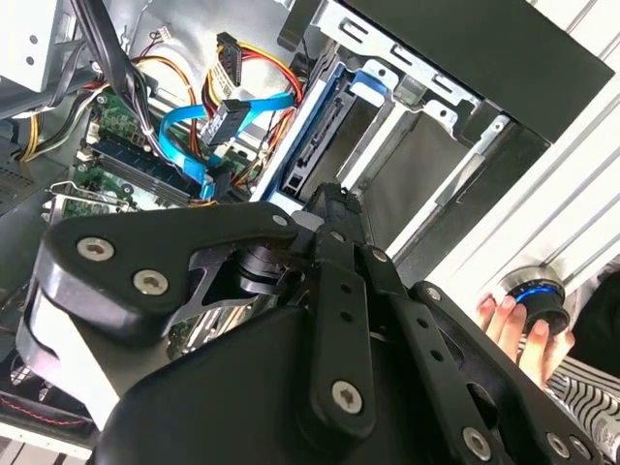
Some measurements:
In camera coordinates, point <324, 261> has a depth of 10.2 centimeters.
In this image, the depth of point <345, 197> is roughly 15.6 centimeters.
Point <57, 441> is at a depth of 31.6 centimeters.
The distance of point <536, 86> from point <57, 441> is about 41.5 centimeters.
Looking through the camera, point <275, 234> is about 10.7 centimeters away.
